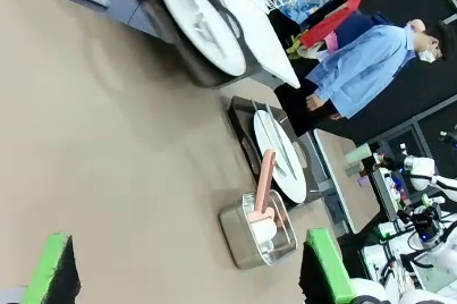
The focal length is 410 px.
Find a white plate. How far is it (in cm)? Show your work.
Location: (292, 184)
Edges: (258, 110), (302, 202)
Span in pixels = √((302 − 258)² + (202 − 110)²) = 102 px
Actual span ≈ 25.6 cm
Distance = focal length × actual span / span in pixels = 410 × 25.6 / 102 = 102.9 cm
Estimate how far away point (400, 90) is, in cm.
413.5
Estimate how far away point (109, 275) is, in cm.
43.4
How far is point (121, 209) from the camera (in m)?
0.502
